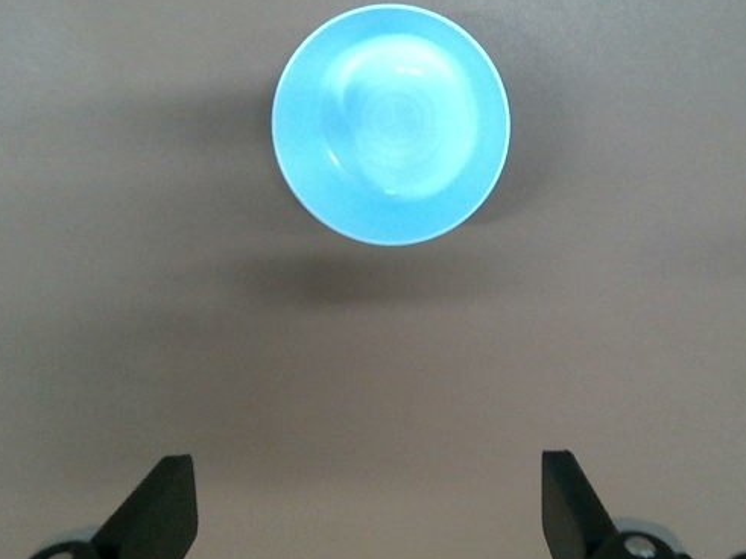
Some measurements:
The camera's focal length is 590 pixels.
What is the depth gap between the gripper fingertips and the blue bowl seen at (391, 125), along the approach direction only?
18.1 centimeters
